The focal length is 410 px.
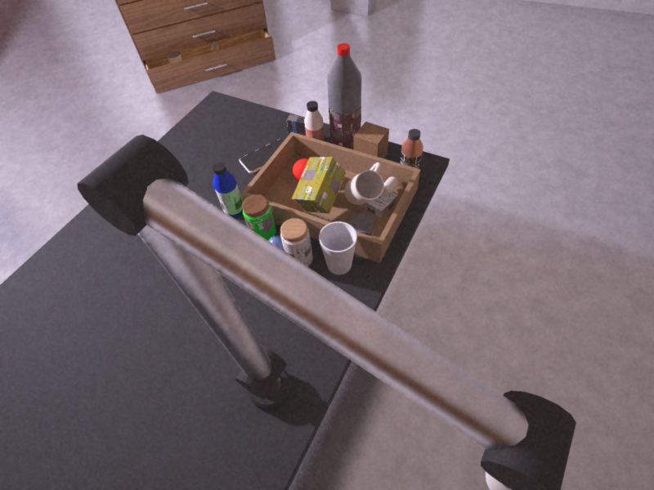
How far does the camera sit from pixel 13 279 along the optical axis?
3.325 feet

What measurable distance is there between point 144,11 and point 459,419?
2665mm

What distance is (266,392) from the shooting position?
70.9 cm

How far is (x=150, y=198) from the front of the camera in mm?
357

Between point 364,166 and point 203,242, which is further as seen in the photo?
point 364,166

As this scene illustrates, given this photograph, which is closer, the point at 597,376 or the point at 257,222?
the point at 257,222

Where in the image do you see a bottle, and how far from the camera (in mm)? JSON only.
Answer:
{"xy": [412, 149], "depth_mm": 1049}

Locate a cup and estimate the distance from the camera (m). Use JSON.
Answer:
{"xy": [338, 241], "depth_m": 0.964}

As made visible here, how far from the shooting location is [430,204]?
1910mm

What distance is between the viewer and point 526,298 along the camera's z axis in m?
1.604

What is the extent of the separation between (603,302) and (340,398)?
1.067 meters

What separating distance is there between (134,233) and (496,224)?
1.719 metres

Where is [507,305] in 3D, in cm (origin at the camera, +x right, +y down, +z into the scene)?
(69.5, 23.2, 159.3)

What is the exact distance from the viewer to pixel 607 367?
1.433m

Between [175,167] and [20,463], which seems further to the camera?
[20,463]

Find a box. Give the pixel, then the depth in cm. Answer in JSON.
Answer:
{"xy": [372, 140], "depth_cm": 110.5}

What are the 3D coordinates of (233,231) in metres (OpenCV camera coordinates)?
(-0.082, -0.012, 0.362)

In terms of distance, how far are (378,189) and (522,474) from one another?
0.728 meters

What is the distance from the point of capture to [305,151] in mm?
1186

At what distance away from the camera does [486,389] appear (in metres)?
0.365
